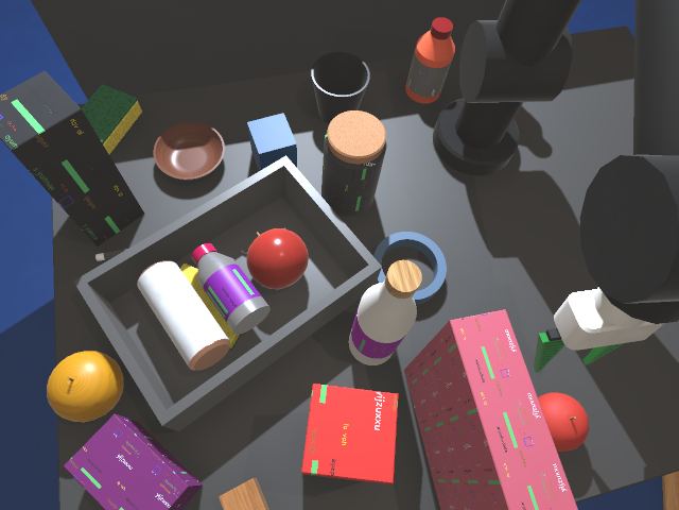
Please tell me the depth of the box near [351, 435] as seen from the camera. Answer in centimeters. Number only.

39.1

If I'm looking through this camera, how far away is the block near [272, 140]? Answer in centimeters. Number only.

67.3

Is the surface at [47, 160] nearer the camera than the cup near [338, 81] is? Write 1 for yes and 0 for no.

1

does the surface at [446, 41] exceed 98 centimeters in distance from the camera
Write 1 for yes and 0 for no.

0

Which is the closer of the two, the surface at [610, 50] or the surface at [30, 53]?

surface at [610, 50]

